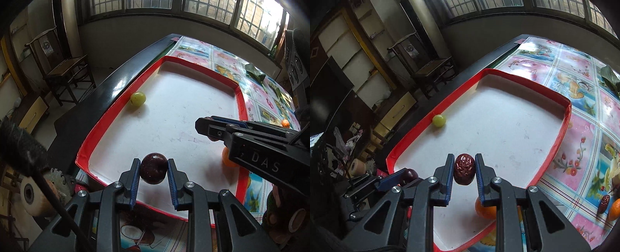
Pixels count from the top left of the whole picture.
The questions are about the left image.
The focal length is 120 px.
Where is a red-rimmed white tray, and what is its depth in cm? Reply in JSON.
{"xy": [101, 124], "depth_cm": 14.5}
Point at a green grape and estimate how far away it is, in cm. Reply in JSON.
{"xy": [138, 99], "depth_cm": 18.0}
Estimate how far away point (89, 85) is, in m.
1.359
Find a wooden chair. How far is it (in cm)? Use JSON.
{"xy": [64, 72], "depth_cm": 76.2}
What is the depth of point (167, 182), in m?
0.134
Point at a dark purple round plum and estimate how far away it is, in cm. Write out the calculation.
Position in the image: (154, 168)
Opposite edges: (148, 183), (158, 152)
Span in pixels = √((158 - 148)² + (183 - 152)²) = 33 px
Real span ≈ 3.1 cm
Depth = focal length · real span / span in pixels = 120 · 3.1 / 33 = 11.3 cm
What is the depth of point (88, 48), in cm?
123.4
